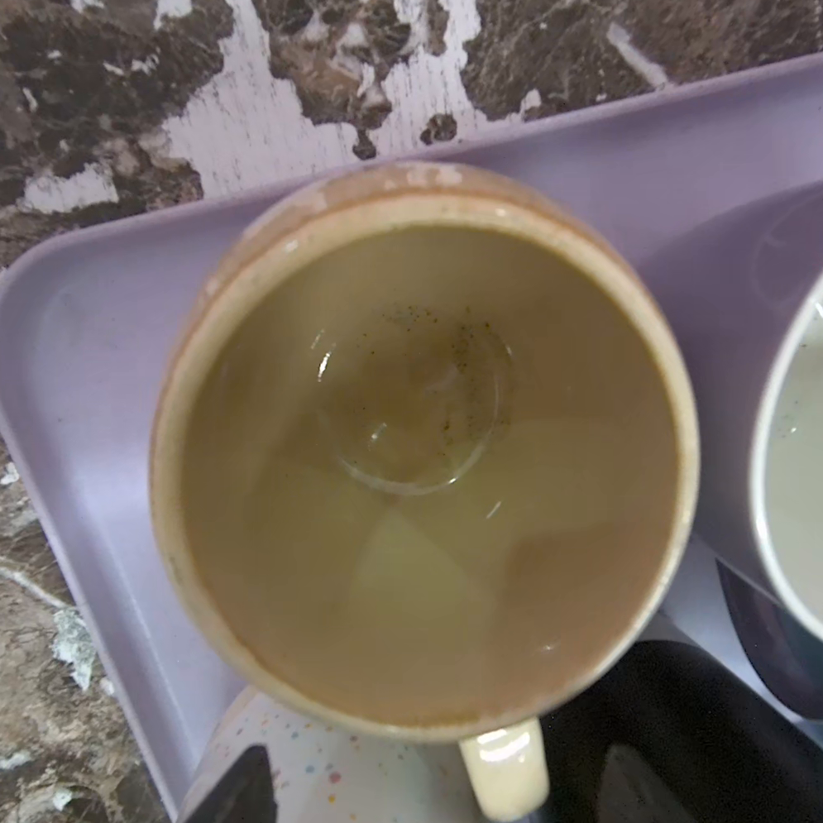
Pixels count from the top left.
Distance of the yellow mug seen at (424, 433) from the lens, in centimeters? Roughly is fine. 16 cm
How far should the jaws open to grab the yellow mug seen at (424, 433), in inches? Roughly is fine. 3 in
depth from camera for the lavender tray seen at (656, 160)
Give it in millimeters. 159 mm
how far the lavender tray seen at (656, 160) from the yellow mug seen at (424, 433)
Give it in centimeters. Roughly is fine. 10 cm
